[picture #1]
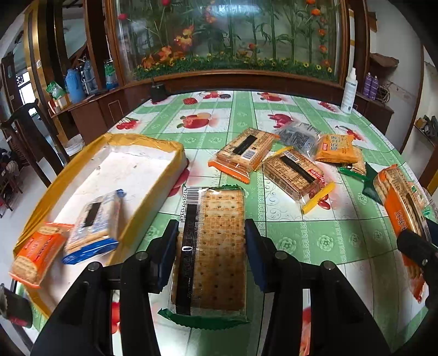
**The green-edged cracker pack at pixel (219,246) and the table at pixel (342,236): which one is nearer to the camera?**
The green-edged cracker pack

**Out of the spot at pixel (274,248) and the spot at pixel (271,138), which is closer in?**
The spot at pixel (274,248)

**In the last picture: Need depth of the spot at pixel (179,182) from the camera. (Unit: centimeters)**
Approx. 23.2 centimetres

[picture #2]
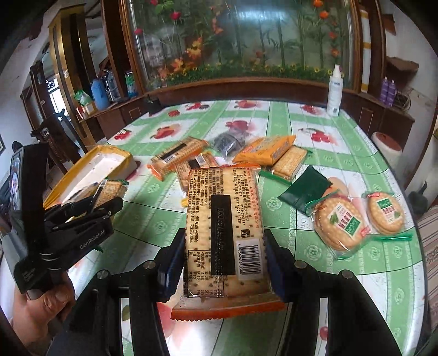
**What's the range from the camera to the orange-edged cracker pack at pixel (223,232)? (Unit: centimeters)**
Approx. 10.4 centimetres

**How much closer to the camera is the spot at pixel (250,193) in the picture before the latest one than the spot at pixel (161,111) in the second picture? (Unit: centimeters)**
38.9 centimetres

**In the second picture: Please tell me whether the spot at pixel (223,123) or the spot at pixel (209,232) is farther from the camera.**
The spot at pixel (223,123)

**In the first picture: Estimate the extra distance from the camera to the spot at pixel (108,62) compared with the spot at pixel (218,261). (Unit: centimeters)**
Approx. 84.1 centimetres

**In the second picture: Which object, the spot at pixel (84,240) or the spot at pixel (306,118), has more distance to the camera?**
The spot at pixel (306,118)

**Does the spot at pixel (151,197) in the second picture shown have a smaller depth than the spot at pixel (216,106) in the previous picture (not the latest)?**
Yes

